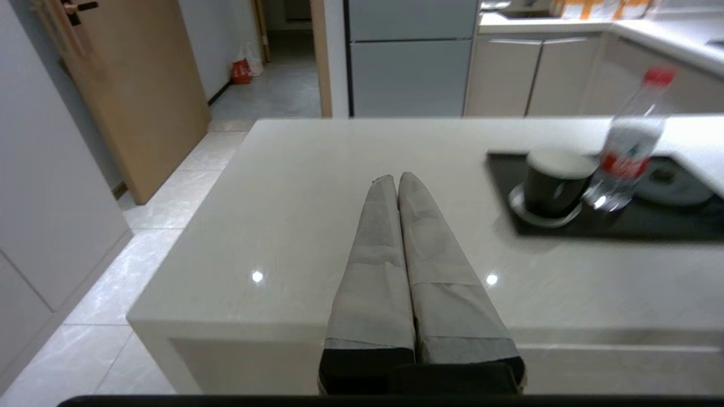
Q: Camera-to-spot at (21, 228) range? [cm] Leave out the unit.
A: 115.5
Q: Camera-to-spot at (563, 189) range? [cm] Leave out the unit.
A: 50.6
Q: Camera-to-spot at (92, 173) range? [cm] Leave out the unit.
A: 146.6
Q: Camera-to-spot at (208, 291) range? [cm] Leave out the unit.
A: 45.9
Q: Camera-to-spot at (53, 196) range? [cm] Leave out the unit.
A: 127.9
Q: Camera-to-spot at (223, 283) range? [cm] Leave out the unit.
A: 46.9
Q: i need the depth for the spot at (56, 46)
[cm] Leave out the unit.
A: 145.2
